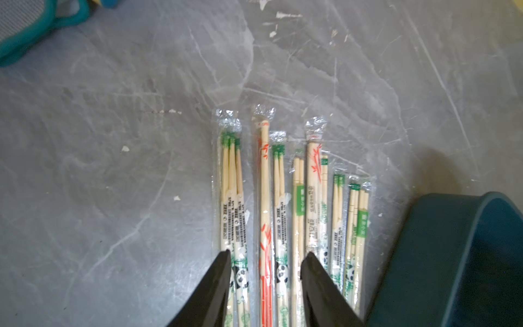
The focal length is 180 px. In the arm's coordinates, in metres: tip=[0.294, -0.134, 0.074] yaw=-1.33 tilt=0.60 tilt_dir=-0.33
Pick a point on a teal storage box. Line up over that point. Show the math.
Teal storage box: at (453, 282)
Going straight down, the gripper lands at: (236, 225)
Error right in the image: about 0.180 m
Error up in the image: about -0.050 m
Image right, in the arm's axes = (cos(yaw), sin(yaw)) = (cos(-1.33), sin(-1.33)) = (0.238, -0.971)
Image up, in the arm's axes = (-sin(yaw), cos(yaw)) = (0.971, 0.238)
Move = error right * image right + error up * image up = 0.180 * (0.238, -0.971) + (-0.050) * (0.971, 0.238) = (-0.006, -0.187) m
New position = tip + move = (0.294, -0.134) + (-0.006, -0.187) = (0.288, -0.321) m
Length of the move = sqrt((-0.006)^2 + (-0.187)^2) = 0.187 m
Lined up before the move (within 0.02 m)? 0.187 >= 0.02, so no
